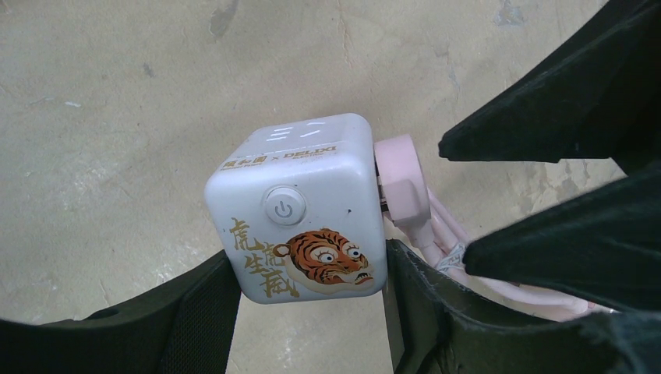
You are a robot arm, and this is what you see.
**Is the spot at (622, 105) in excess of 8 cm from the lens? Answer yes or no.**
yes

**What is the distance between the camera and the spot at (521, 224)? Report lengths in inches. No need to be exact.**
4 in

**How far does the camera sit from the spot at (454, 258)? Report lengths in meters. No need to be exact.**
0.15 m

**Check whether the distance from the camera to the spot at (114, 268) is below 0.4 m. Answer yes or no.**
yes

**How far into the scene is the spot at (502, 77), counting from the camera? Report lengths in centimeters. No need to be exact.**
29 cm

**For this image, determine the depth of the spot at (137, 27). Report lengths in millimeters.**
232 mm

